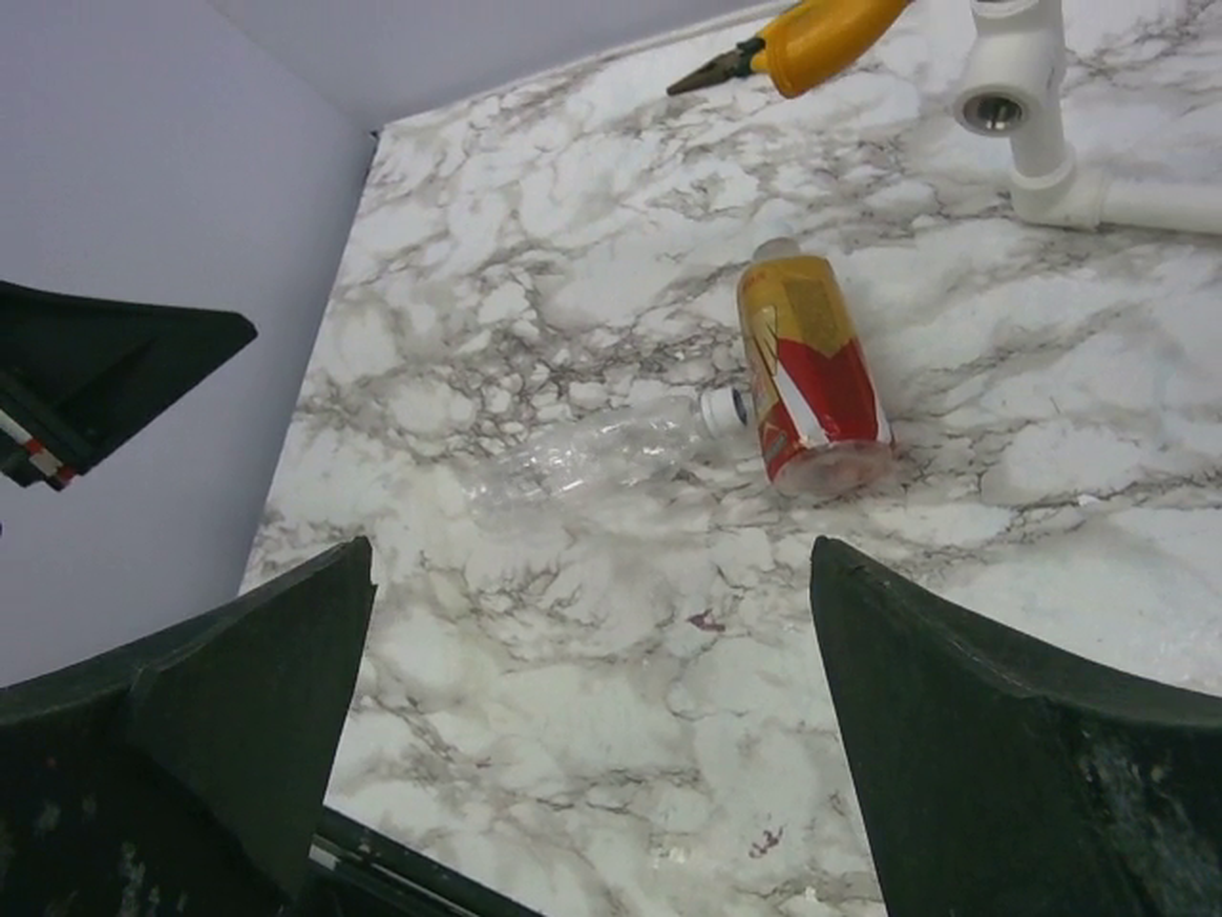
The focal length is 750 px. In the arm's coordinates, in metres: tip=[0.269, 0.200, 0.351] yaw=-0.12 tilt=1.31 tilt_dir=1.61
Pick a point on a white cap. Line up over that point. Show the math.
White cap: at (722, 409)
Where the gripper would land: (920, 697)
Error right in the image: about -0.084 m
Error up in the image: about 0.180 m
Image right, in the arm's axes = (cos(yaw), sin(yaw)) = (cos(-0.12), sin(-0.12)) = (0.993, -0.120)
Image up, in the arm's axes = (-sin(yaw), cos(yaw)) = (0.120, 0.993)
Move = error right * image right + error up * image up = -0.084 * (0.993, -0.120) + 0.180 * (0.120, 0.993) = (-0.062, 0.189) m
New position = tip + move = (0.269, 0.200) + (-0.062, 0.189) = (0.207, 0.389) m
Length of the move = sqrt((-0.062)^2 + 0.189^2) = 0.199 m
Lined up already (within 0.02 m)? 0.199 >= 0.02, so no
